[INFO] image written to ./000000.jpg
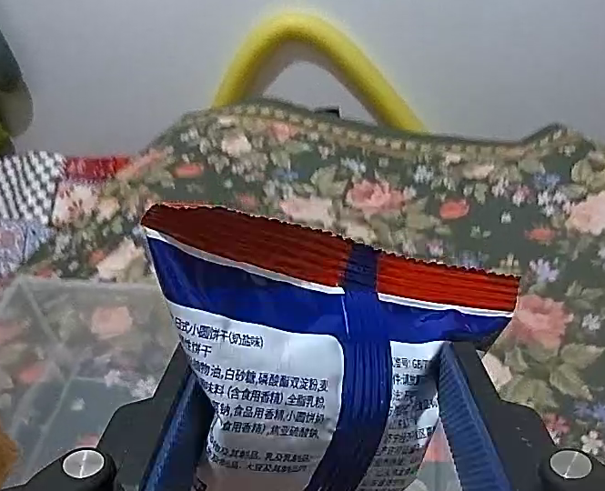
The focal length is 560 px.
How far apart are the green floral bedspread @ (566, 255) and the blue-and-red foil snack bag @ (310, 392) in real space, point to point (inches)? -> It comes to 15.0 inches.
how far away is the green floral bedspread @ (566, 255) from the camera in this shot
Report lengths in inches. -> Its depth is about 16.4 inches.
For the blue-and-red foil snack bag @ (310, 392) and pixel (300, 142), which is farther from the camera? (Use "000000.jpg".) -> That's pixel (300, 142).
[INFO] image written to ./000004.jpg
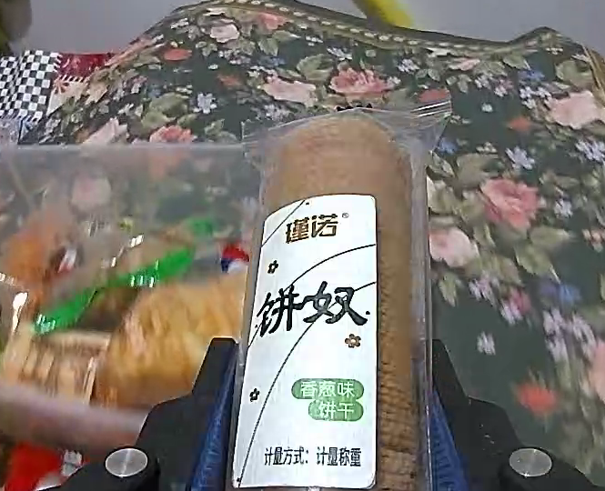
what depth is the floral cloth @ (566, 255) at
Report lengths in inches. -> That's 12.7 inches.
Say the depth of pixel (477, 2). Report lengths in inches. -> The depth is 49.8 inches.
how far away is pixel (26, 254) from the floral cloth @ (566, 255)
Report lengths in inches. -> Somewhere around 12.3 inches.
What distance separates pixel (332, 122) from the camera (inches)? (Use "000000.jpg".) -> I'd say 25.8 inches.
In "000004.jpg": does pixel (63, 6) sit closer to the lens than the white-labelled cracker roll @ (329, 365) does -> Nope
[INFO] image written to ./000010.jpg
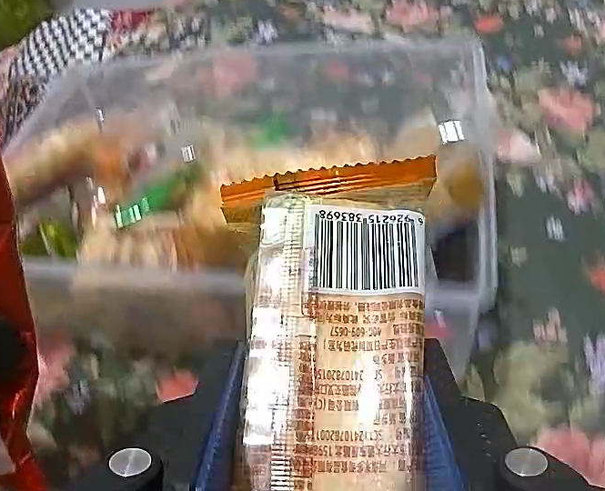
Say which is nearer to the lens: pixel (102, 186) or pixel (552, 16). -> Should be pixel (102, 186).
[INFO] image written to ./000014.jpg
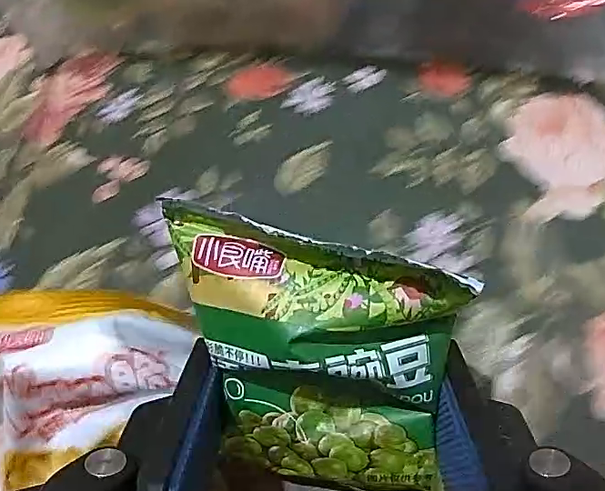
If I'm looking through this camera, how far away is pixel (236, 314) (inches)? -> Looks like 3.8 inches.
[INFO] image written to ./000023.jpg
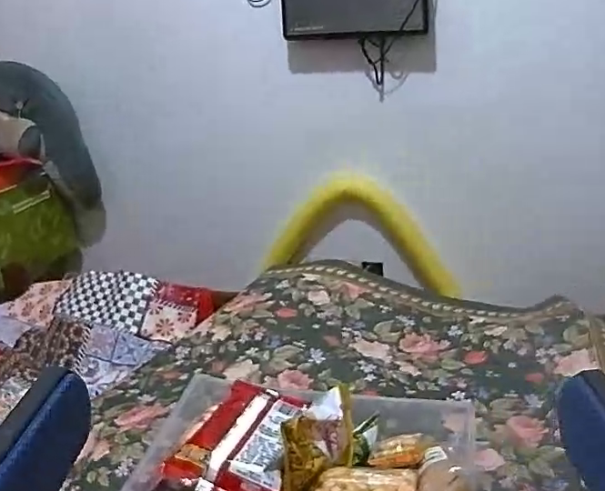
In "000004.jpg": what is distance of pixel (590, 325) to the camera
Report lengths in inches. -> Approximately 10.9 inches.
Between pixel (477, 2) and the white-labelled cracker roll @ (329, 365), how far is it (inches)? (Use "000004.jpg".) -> approx 54.9 inches
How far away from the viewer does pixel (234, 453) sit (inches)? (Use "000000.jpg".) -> Roughly 4.0 inches.
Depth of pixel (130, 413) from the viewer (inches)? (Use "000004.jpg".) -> Somewhere near 7.4 inches.
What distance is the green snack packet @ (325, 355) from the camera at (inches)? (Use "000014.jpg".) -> Depth: 3.8 inches.
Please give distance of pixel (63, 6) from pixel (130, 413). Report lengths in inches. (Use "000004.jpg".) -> About 65.1 inches, straight-line.
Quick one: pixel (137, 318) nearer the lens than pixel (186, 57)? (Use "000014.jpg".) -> Yep
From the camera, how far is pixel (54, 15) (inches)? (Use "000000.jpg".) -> 55.3 inches.
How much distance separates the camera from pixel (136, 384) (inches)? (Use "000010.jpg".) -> The camera is 10.0 inches from pixel (136, 384).
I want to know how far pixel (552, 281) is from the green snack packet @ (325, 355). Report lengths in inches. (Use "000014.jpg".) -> Straight line: 2.7 inches.
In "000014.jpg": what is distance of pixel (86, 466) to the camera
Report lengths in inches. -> Somewhere near 3.0 inches.
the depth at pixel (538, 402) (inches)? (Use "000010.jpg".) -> Looks like 8.4 inches.
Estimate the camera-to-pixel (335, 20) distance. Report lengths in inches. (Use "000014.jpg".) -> Somewhere near 7.0 inches.
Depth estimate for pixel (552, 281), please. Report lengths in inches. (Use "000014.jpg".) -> Close to 5.2 inches.
